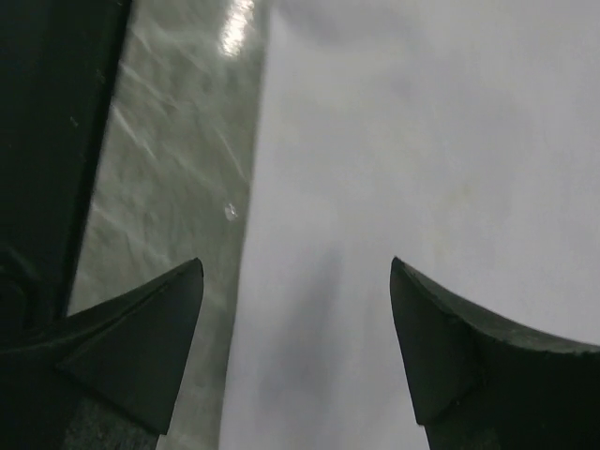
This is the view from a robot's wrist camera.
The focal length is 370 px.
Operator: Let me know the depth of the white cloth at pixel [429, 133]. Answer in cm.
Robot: 19.6 cm
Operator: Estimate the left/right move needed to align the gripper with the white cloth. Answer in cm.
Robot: right 7.0 cm
